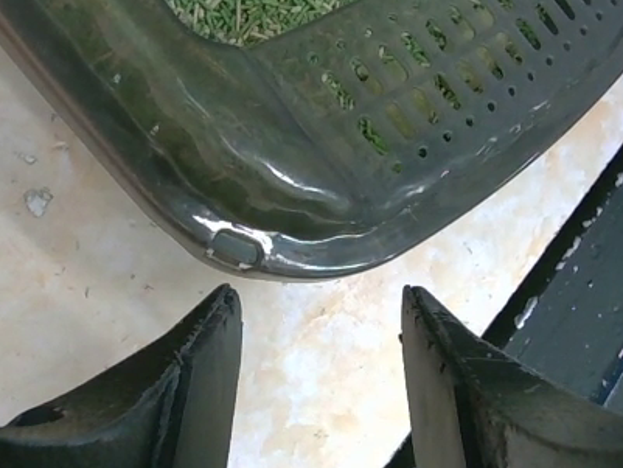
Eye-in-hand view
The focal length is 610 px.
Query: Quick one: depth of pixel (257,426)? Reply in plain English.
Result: From the lens, pixel (257,426) is about 0.225 metres away.
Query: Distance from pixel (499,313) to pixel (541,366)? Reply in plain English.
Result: Measured point to point, pixel (541,366) and pixel (499,313) are 0.032 metres apart.
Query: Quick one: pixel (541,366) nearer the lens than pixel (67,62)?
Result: no
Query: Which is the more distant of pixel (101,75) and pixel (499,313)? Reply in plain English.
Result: In this photo, of pixel (101,75) and pixel (499,313), the more distant one is pixel (499,313).
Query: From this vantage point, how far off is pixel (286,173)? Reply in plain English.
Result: Pixel (286,173) sits 0.149 metres from the camera.
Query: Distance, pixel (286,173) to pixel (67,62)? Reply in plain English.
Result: Between pixel (286,173) and pixel (67,62), the distance is 0.056 metres.
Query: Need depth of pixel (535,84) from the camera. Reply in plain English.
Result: The z-distance from the camera to pixel (535,84) is 0.192 metres.
